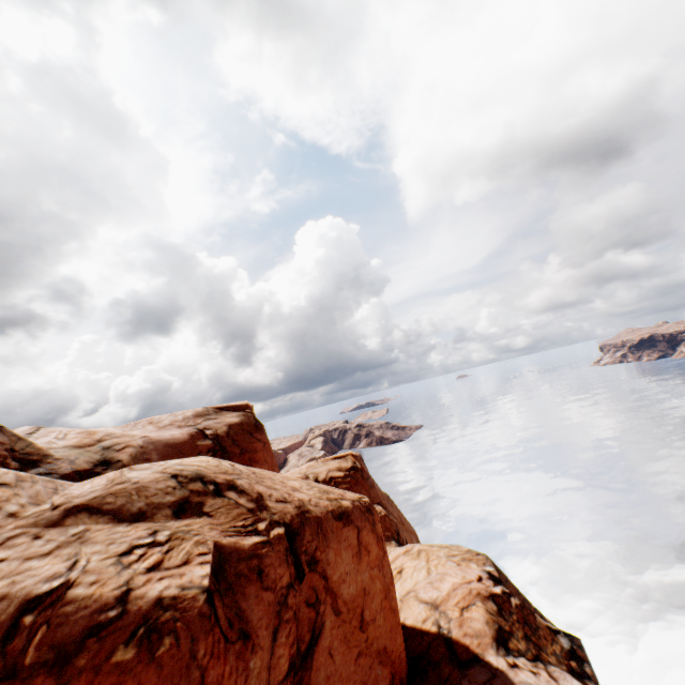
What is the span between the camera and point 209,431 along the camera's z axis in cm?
1973

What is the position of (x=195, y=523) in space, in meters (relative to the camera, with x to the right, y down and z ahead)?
(-4.49, 5.53, 10.45)

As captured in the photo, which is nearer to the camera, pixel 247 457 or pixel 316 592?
pixel 316 592

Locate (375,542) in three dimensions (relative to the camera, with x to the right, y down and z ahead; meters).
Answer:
(1.56, 9.54, 16.38)

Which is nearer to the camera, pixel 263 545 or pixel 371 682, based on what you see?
pixel 263 545

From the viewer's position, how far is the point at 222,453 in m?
18.9

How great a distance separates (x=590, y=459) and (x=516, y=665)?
7049 centimetres

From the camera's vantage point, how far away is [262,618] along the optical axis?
888 centimetres

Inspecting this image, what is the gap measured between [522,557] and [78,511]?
52.2m

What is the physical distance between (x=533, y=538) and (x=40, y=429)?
57.0m

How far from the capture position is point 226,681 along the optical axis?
7.26 metres

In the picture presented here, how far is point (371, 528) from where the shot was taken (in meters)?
16.7

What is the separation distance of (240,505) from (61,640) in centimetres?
590

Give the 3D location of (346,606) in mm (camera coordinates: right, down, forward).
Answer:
(141, 9948, 12914)

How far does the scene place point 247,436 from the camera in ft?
70.8

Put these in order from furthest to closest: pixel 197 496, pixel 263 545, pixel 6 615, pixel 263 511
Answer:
pixel 263 511
pixel 197 496
pixel 263 545
pixel 6 615

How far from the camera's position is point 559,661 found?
50.3 ft

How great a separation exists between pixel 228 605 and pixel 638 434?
97.8m

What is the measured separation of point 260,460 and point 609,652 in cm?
3475

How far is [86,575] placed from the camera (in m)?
7.62

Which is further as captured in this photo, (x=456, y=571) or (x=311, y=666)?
(x=456, y=571)

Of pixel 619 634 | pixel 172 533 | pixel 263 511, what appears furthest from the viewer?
pixel 619 634

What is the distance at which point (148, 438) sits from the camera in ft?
54.7
